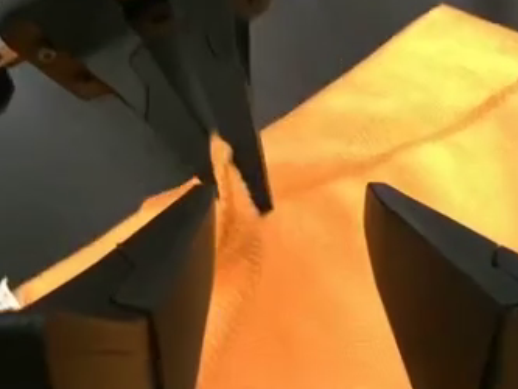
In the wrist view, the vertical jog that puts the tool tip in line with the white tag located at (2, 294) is 3.5 inches down.
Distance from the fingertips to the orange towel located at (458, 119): 4.3 inches.
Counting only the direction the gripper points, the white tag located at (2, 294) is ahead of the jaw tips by 3.2 inches.
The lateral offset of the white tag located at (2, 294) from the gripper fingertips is 4.6 inches to the left.
